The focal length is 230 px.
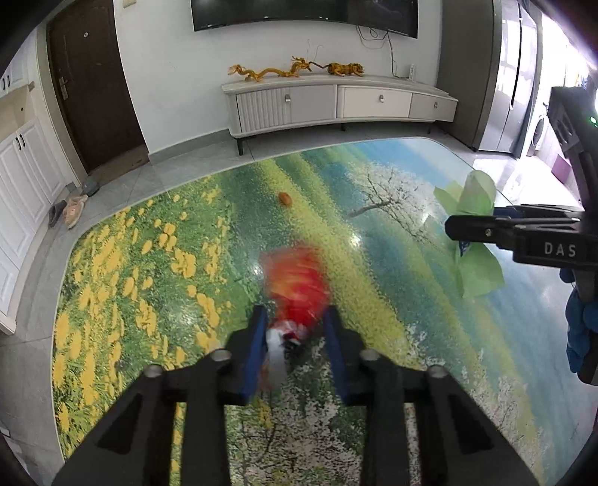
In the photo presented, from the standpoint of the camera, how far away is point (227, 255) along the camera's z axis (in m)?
0.18

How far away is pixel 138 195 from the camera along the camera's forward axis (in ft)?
3.58

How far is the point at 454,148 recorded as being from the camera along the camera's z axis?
54.33 inches

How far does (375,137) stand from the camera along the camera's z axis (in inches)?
54.50

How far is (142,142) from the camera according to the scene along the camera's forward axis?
160.1 cm

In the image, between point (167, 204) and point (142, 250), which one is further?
point (167, 204)

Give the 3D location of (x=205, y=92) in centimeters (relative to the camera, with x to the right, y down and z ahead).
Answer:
(-56.4, -99.9, 109.7)

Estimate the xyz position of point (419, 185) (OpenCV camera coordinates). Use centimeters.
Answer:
(14.1, -7.6, 22.7)

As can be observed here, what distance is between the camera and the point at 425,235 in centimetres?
18.1

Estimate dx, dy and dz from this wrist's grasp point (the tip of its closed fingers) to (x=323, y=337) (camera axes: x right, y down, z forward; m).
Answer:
(0.017, 0.017, 0.003)

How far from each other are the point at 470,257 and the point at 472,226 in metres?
0.03

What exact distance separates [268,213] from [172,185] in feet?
3.84

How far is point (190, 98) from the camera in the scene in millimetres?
1091

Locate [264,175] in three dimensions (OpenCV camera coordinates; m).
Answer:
(-0.035, -0.085, 0.243)

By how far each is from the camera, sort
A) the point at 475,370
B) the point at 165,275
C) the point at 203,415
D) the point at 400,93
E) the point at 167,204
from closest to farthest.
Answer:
the point at 203,415 < the point at 475,370 < the point at 165,275 < the point at 167,204 < the point at 400,93

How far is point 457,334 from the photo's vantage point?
0.12 m

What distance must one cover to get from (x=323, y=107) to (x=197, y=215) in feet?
4.23

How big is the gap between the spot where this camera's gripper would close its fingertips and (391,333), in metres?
0.06

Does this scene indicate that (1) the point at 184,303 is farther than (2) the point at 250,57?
No

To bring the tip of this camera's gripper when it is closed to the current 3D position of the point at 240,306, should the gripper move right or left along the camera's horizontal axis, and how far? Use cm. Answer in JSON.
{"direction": "left", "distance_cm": 3.7}

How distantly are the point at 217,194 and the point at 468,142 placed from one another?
85.26 inches

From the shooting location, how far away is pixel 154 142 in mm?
1219

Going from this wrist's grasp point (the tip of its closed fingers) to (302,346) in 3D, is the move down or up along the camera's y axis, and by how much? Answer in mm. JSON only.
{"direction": "down", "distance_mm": 22}

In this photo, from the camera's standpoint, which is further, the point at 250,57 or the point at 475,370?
the point at 250,57

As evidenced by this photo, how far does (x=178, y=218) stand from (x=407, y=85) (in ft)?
5.88

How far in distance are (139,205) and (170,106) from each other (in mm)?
1355

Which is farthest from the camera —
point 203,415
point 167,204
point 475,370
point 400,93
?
point 400,93
